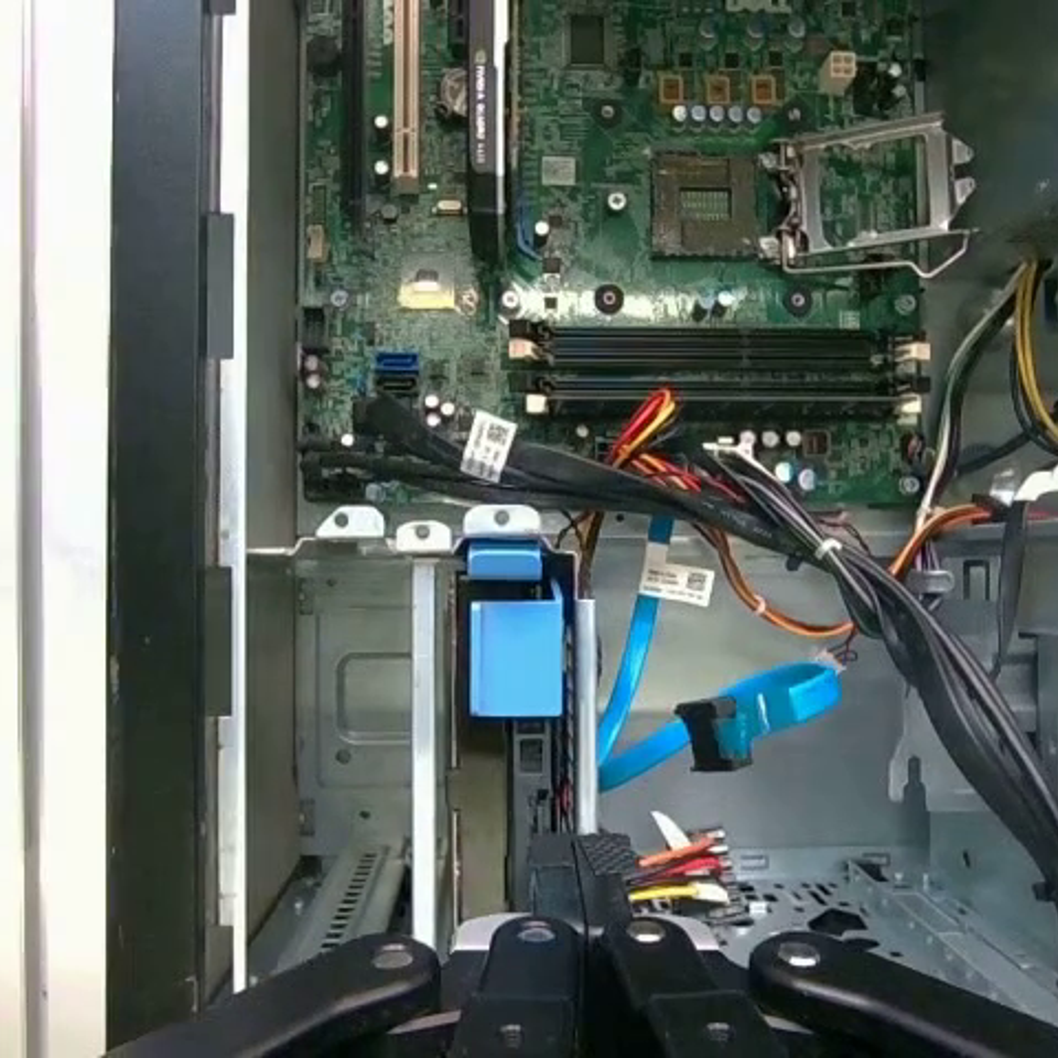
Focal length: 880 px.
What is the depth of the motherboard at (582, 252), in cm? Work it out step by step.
Physical size ≈ 23.1 cm
Edges: (303, 252), (902, 252)
Size in pixels = 902 − 303 = 599 px
Distance = focal length × physical size / size in pixels = 880 × 23.1 / 599 = 33.9 cm
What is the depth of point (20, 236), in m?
0.35
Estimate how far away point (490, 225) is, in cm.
28.4
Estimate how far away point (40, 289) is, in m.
0.35
